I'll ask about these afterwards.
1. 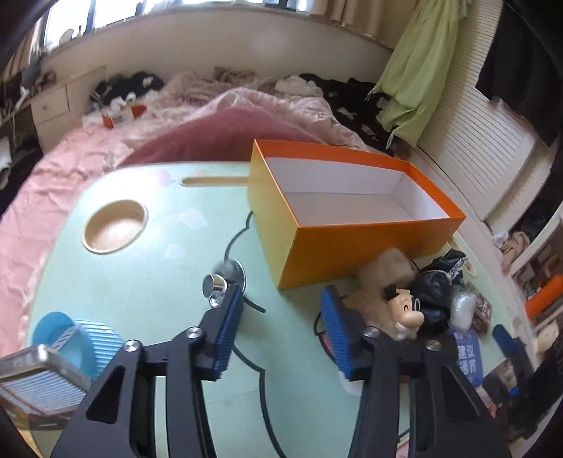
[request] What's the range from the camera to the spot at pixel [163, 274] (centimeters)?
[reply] 14.9 cm
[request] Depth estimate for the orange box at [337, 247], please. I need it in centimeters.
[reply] 13.6 cm
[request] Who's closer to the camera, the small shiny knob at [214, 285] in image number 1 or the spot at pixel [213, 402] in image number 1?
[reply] The spot at pixel [213, 402] in image number 1
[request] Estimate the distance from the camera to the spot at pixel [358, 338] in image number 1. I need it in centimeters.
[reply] 7.3 cm
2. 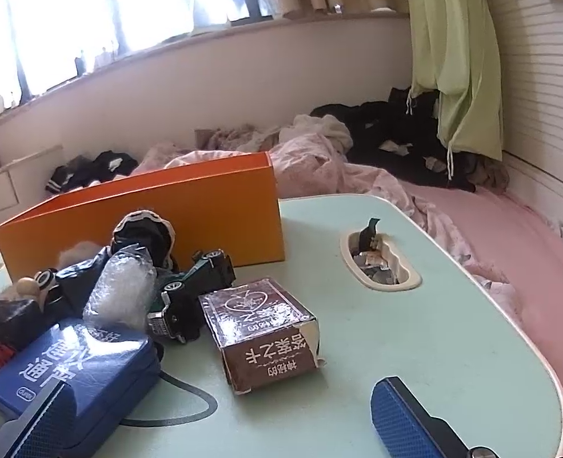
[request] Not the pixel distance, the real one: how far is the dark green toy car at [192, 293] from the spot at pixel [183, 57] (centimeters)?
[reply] 146.0 cm
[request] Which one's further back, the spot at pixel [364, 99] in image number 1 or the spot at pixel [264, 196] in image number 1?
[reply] The spot at pixel [364, 99] in image number 1
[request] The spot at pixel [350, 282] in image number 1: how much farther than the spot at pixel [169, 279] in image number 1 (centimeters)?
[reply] 3.0 cm
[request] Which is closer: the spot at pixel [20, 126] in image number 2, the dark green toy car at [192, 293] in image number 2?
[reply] The dark green toy car at [192, 293] in image number 2
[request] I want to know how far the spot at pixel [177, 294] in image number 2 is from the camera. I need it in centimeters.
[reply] 16.2 cm
